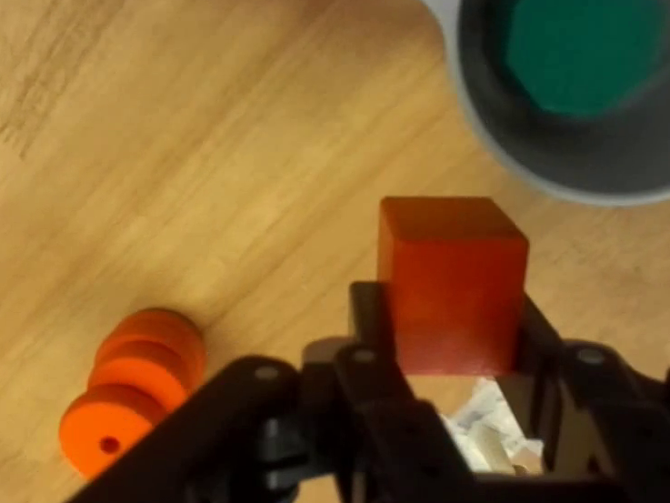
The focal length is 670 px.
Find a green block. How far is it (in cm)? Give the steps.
Pixel: (585, 38)
Edge pixels: (504, 29), (661, 43)
Size in pixels = √((661 - 504)² + (43 - 29)²) = 158 px
Actual size ≈ 3.9 cm
Depth = focal length · actual size / size in pixels = 670 · 3.9 / 158 = 16.5 cm
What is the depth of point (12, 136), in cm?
22.9
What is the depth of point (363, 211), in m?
0.23
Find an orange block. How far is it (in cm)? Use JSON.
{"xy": [457, 291], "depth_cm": 14.2}
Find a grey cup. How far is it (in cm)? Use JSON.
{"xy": [625, 194], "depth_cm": 16.6}
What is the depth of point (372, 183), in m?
0.23
